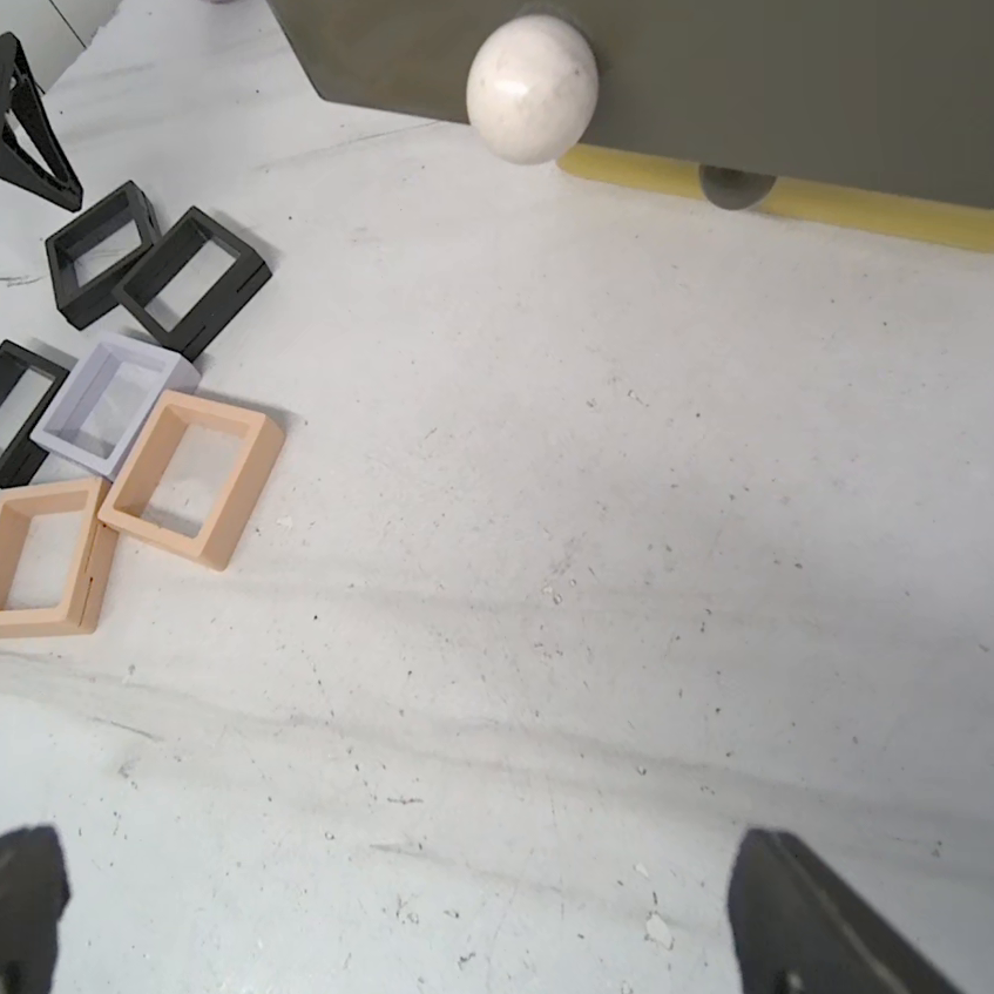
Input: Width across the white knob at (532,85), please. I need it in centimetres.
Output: 3 cm
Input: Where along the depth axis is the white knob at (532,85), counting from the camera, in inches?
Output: 6 in
